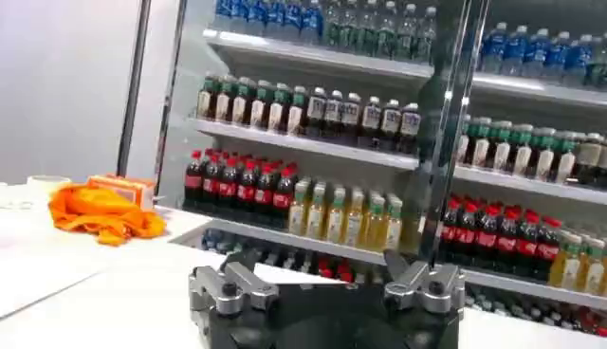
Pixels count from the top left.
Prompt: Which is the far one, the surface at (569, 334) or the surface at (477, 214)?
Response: the surface at (477, 214)

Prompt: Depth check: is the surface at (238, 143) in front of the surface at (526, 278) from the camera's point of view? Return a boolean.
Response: false

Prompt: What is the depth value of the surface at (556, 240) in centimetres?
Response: about 110.3 cm

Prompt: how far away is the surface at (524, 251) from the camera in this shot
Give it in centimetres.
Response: about 109.9 cm

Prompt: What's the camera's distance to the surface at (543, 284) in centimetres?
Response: about 108.1 cm

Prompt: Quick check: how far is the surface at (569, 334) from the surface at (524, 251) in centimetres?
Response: about 58.0 cm

